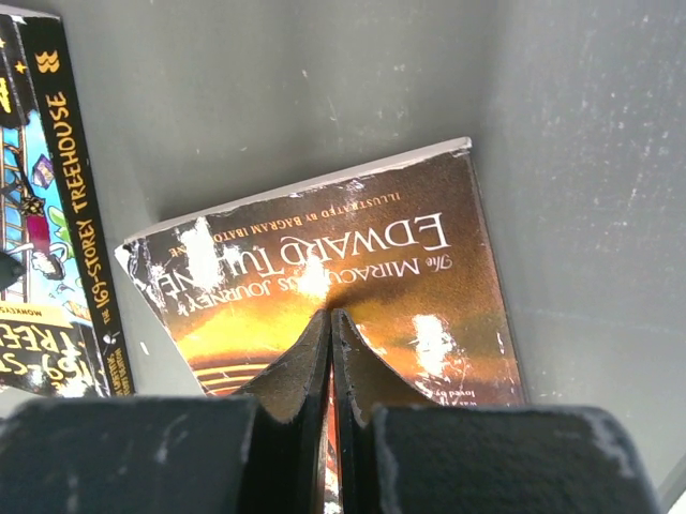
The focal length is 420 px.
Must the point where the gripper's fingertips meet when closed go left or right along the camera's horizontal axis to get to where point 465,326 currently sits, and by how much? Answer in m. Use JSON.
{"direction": "right", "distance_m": 0.043}

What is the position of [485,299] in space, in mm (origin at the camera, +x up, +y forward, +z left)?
(-12, 127, -43)

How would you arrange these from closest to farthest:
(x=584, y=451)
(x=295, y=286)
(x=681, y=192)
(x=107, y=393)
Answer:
(x=584, y=451) < (x=681, y=192) < (x=295, y=286) < (x=107, y=393)

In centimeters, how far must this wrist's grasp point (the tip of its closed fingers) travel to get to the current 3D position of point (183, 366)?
11.1

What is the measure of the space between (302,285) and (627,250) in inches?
3.91

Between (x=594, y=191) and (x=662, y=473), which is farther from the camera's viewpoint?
(x=662, y=473)

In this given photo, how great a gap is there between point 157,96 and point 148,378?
0.520 ft

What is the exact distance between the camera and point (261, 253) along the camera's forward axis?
5.59 inches

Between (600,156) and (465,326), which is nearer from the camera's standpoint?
(600,156)

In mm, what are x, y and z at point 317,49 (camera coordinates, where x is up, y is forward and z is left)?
(61, 121, 7)

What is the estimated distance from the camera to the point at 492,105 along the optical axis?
113 millimetres

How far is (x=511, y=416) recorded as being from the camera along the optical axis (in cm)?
3.3

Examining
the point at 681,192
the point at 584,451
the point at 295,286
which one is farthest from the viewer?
the point at 295,286

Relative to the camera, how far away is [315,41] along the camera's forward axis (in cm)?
12.0

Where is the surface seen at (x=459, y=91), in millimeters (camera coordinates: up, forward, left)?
(46, 114, -32)

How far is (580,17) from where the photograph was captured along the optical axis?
98 millimetres

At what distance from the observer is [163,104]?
0.146 m

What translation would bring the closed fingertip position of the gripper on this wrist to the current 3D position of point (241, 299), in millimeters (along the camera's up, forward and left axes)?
(6, 4, 33)

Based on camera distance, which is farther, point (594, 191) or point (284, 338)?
point (284, 338)

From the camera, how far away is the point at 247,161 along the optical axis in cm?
14.6

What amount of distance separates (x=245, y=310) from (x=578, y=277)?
0.368 ft

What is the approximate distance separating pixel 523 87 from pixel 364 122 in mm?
44

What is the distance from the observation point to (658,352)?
0.431ft

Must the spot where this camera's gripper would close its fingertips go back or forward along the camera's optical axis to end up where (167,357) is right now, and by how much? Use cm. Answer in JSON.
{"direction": "forward", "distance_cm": 7.0}

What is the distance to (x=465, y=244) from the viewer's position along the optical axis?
0.120m

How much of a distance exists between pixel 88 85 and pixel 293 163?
3.29 inches

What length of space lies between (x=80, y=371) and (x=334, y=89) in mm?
197
